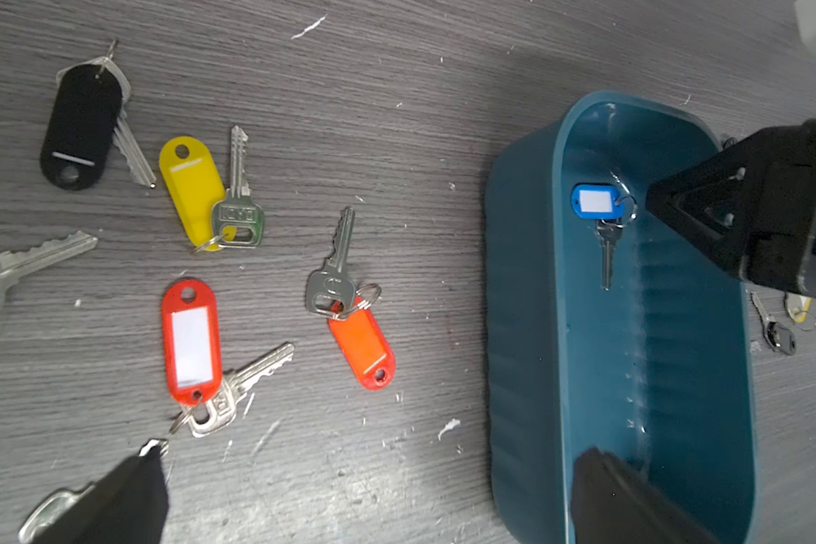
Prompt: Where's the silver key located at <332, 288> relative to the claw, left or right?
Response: left

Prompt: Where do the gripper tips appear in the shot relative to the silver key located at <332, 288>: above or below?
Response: below

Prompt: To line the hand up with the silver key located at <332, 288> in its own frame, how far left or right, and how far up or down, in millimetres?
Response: 12 mm to the left and 41 mm down

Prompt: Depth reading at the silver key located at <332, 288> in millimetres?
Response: approx. 228 mm

